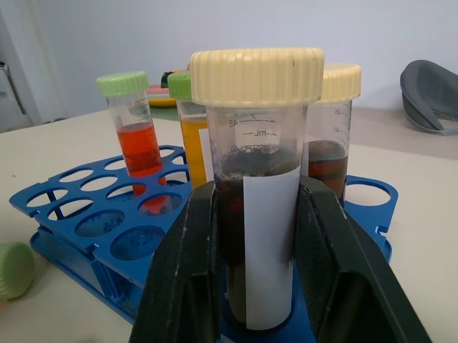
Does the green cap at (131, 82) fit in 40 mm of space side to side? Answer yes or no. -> yes
